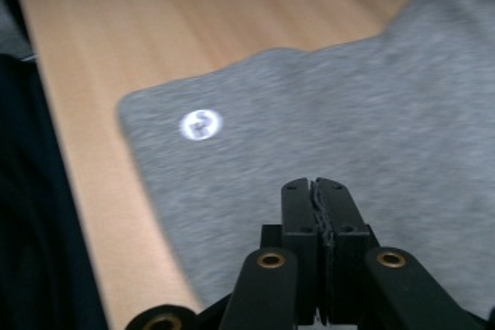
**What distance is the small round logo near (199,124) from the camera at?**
15.5 centimeters

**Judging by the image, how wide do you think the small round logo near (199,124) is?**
2.0 centimeters

